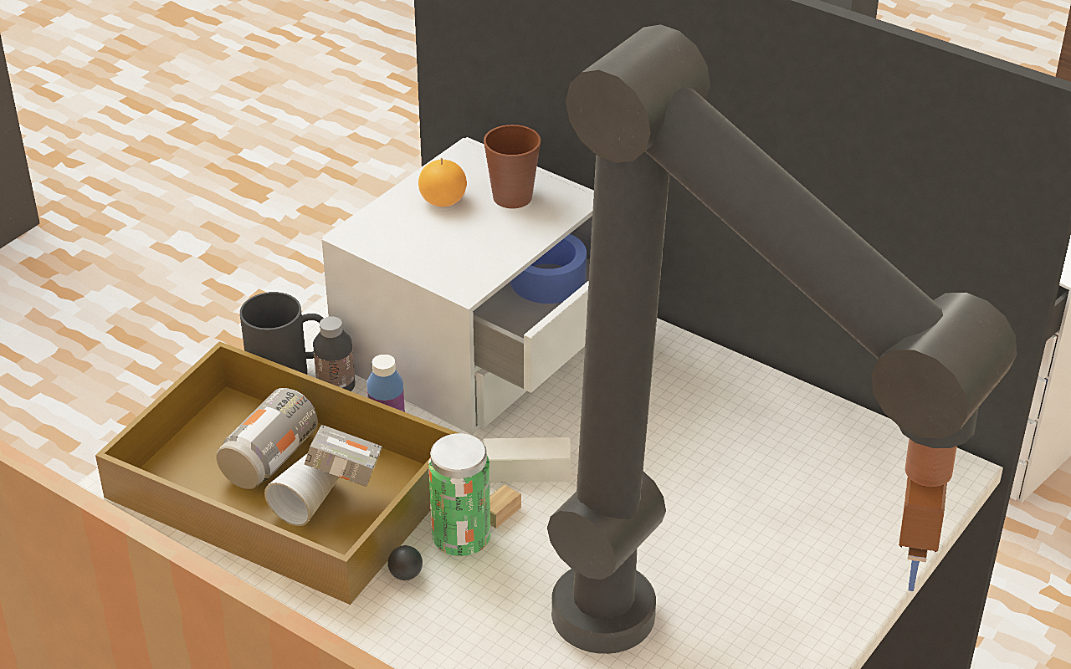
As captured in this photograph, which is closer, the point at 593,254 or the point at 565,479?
the point at 593,254

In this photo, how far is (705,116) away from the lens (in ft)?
5.507

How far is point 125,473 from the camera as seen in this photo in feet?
7.515

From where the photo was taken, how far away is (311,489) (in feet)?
7.472

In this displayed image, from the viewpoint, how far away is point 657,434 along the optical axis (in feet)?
8.019

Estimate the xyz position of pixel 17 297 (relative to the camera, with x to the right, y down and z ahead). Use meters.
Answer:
(-1.190, -0.085, 4.178)

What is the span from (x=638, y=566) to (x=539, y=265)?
497 millimetres

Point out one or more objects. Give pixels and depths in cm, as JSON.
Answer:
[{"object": "mug", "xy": [276, 329], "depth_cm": 243.8}, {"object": "block", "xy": [529, 459], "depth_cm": 234.6}]

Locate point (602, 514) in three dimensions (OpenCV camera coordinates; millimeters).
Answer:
(75, 201, 2032)

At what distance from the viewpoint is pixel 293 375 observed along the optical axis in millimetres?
2426

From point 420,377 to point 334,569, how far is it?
359 mm

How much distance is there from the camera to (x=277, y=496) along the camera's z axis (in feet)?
7.592

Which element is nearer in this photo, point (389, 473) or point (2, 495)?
point (2, 495)

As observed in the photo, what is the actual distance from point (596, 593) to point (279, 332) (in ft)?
1.996

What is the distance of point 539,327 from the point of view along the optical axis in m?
2.296

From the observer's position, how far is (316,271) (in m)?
4.256

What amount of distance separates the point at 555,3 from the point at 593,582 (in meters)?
0.810

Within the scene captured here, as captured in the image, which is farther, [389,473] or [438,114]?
[438,114]
